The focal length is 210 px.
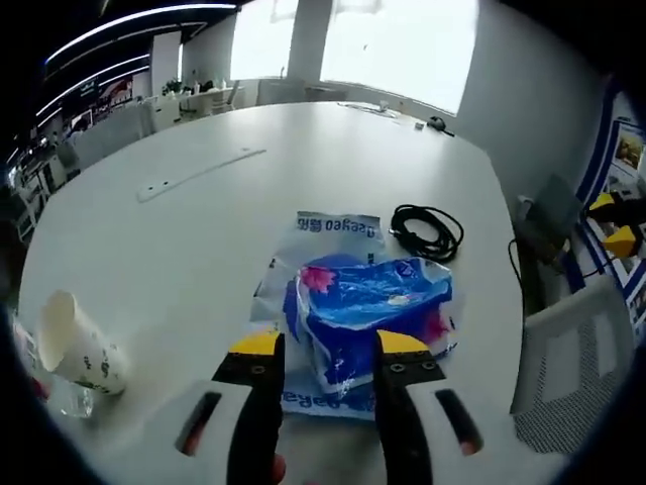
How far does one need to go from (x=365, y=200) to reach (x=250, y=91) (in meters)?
3.982

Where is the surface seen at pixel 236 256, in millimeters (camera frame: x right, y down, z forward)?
(-100, 16, 212)

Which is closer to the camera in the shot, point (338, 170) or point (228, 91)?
point (338, 170)

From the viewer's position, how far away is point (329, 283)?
0.600 ft

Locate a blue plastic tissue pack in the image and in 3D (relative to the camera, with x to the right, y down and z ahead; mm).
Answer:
(369, 308), at (31, 52, 155)

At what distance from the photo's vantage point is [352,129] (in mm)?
686

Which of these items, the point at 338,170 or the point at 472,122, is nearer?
the point at 338,170

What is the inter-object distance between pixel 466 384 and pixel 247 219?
308 millimetres

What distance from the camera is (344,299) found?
17.2 centimetres

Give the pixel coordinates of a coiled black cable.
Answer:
(426, 231)

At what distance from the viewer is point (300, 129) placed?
1.957 ft

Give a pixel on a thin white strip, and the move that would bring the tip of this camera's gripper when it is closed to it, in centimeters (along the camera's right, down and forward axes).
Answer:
[201, 168], offset (-25.3, -19.5, 22.6)

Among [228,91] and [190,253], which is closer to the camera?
[190,253]

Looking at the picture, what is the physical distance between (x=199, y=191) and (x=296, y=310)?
0.264 m

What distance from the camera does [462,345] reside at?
0.539 ft

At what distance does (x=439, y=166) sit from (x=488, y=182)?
8.92 inches

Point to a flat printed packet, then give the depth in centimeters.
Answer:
[338,224], 24.3 centimeters

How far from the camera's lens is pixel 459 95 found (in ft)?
4.882

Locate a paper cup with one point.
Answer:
[76, 344]

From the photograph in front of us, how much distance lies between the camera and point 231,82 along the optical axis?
311.7 cm

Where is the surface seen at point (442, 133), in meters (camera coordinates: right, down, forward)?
(0.770, -0.729, 1.166)

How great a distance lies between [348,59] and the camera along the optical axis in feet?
6.252
